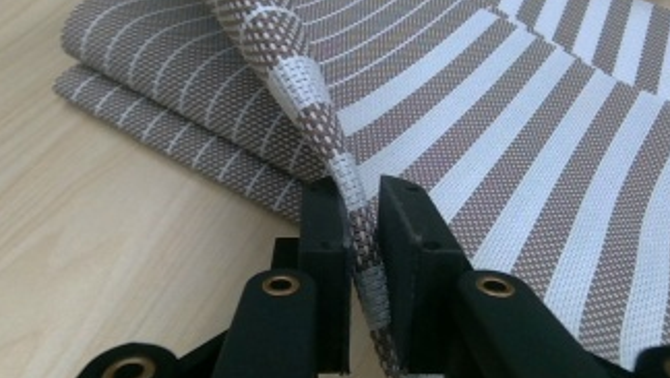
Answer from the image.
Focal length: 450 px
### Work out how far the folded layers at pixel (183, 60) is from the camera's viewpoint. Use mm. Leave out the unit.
177

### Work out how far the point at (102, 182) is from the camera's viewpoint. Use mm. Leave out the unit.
180

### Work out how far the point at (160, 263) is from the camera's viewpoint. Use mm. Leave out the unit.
165

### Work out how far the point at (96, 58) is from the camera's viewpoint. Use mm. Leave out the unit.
183

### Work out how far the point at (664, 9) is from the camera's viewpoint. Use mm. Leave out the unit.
262

